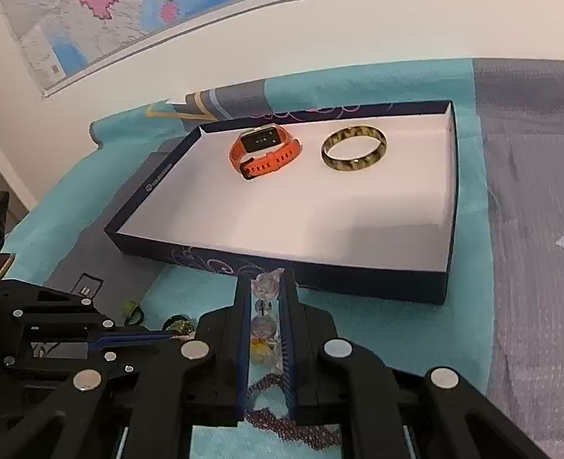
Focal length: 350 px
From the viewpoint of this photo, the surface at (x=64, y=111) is 67 cm away.
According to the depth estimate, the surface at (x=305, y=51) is 37 cm from the camera.
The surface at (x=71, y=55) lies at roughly 53 cm from the camera.
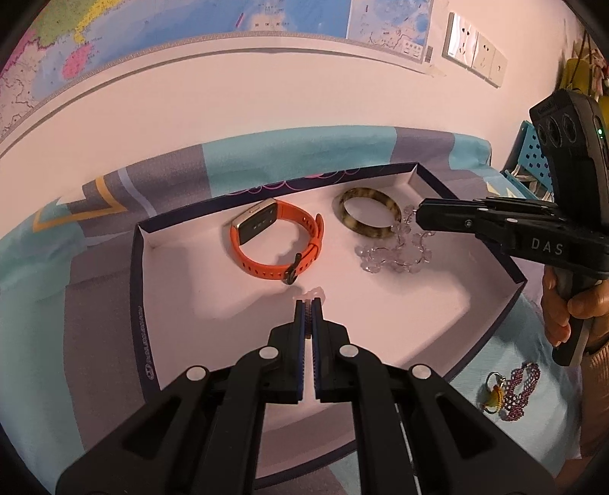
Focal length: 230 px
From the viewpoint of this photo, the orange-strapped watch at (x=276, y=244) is 18 cm away.
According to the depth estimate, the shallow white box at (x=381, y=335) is 14 cm from the camera.
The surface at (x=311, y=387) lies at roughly 12 cm from the camera.
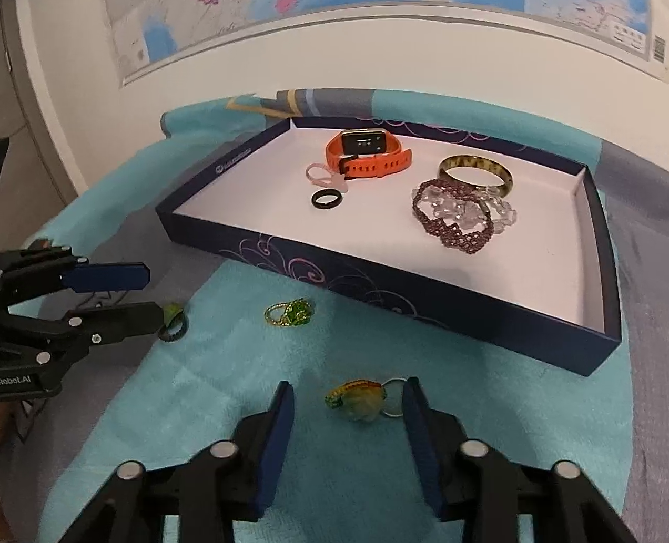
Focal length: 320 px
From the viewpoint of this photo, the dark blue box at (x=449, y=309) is 13 cm away.
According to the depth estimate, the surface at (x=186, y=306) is 18 cm from the camera.
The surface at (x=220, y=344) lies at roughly 16 cm from the camera.
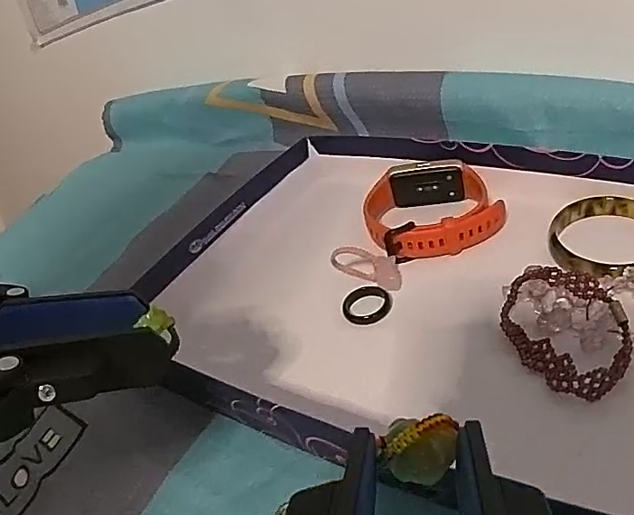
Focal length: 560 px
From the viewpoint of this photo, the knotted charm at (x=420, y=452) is 12 cm away.
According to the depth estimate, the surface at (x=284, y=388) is 23 cm from the camera.
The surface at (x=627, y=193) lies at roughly 25 cm from the camera.
